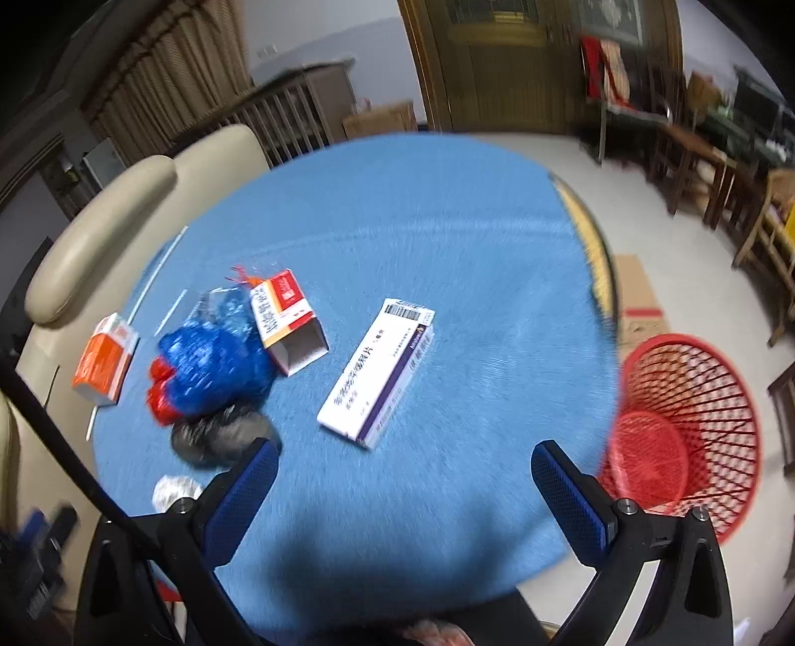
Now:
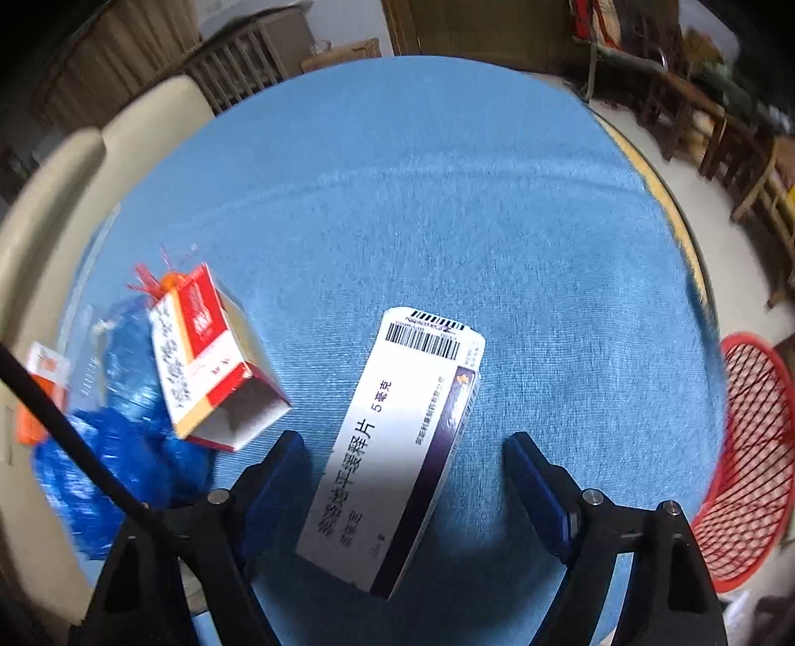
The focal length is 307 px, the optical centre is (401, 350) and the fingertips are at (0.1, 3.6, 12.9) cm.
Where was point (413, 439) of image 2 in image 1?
[392, 354]
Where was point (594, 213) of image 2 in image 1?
[526, 251]
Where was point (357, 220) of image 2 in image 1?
[378, 257]
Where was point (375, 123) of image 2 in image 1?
[396, 193]
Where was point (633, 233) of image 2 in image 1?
[553, 261]
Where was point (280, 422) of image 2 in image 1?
[320, 359]
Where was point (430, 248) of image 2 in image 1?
[417, 274]
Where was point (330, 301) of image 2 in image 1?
[357, 302]
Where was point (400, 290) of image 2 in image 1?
[397, 295]
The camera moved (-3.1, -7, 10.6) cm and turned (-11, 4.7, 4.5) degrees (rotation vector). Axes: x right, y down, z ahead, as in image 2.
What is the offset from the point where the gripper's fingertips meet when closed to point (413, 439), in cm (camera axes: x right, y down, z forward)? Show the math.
Same point in image 1: (392, 354)
Lens distortion: small
Corrected for the turn = (392, 354) rotated by (11, -4.7, -4.5) degrees = (364, 296)
Parallax in y = 296 − 439 = -143 px
Pixels from centre = 296 − 350 = -54 px
Depth = (focal length × move down − pixels from centre × move ahead) / parallax = (307 × (-7) − (-54) × 10.6) / (-143) = (-2149 − (-572.4)) / (-143) = -1576.6 / (-143) = 11.0 cm
Right of the camera = (x − centre x) × depth / focal length = (413 − 401) × 11.0 / 307 = 0.4 cm
Down from the camera = (y − centre y) × depth / focal length = (439 − 350) × 11.0 / 307 = 3.2 cm
Offset = (right, down, depth) − fingertips = (0.4, 3.2, 11.0) − (0.1, 3.6, 12.9) = (0.3, -0.4, -1.9) cm
Would closing now pinch that exact spot? yes
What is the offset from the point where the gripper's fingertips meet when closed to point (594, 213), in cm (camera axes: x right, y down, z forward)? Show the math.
Same point in image 1: (526, 251)
Lens distortion: too large to triangulate
Estimated depth ≈ 14.5 cm
Right of the camera ≈ 11.7 cm
Down from the camera ≈ -8.3 cm
Offset = (right, down, depth) − fingertips = (11.7, -8.3, 14.5) − (0.1, 3.6, 12.9) = (11.6, -11.9, 1.6) cm
Would closing now pinch that exact spot? no
